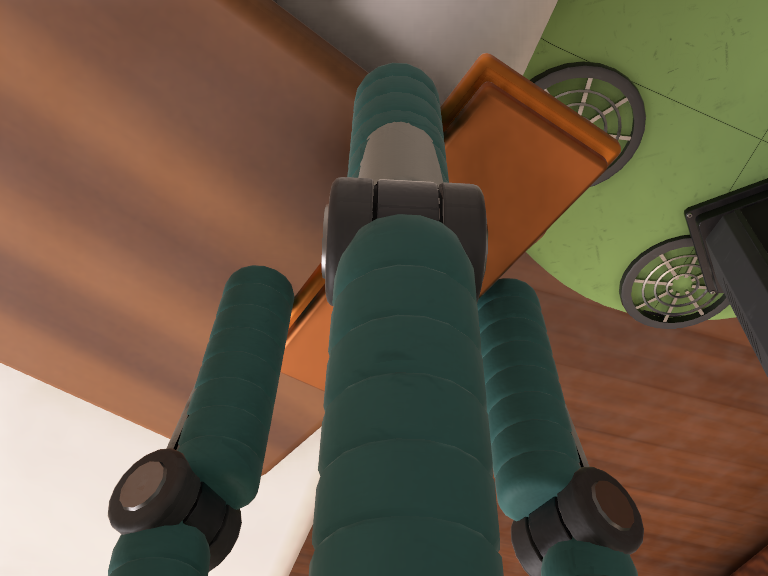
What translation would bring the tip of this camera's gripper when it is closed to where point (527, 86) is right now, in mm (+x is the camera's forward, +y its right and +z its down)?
(-14, 22, -30)

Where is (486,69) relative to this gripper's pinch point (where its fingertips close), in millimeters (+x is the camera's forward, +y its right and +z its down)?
(-17, 16, -32)

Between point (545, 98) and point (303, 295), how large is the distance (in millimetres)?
59

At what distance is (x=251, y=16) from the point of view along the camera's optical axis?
0.141 m

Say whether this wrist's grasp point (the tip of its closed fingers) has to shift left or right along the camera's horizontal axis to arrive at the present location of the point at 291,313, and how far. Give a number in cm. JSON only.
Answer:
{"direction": "left", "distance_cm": 1.9}

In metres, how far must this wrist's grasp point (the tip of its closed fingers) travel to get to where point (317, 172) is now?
0.042

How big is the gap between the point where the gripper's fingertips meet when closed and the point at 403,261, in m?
0.065

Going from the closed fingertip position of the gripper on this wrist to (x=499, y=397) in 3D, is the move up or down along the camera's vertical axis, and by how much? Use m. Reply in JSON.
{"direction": "down", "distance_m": 0.020}

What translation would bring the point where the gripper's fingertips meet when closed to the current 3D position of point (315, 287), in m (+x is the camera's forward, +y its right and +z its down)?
(0.012, -0.014, 0.002)

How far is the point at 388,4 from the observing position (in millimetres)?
150

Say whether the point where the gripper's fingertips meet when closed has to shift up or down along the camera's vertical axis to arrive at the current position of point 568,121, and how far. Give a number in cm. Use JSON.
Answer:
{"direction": "up", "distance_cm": 2.5}

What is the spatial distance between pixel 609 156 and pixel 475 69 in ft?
0.092

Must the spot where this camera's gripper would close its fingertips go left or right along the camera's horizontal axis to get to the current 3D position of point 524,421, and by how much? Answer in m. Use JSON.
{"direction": "right", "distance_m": 0.022}

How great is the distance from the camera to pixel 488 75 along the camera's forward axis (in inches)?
4.52

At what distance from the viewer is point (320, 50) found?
0.483 ft

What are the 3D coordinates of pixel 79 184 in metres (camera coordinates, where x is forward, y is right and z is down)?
(0.165, -0.068, -0.023)

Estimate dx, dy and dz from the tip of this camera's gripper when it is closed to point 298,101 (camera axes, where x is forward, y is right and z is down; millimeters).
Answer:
(20, -18, -37)

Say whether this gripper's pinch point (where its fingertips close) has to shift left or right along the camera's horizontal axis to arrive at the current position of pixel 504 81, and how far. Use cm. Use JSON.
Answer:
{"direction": "right", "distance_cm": 1.9}

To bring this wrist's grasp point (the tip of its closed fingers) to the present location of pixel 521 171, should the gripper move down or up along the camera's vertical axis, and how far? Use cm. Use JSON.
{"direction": "up", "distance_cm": 1.7}
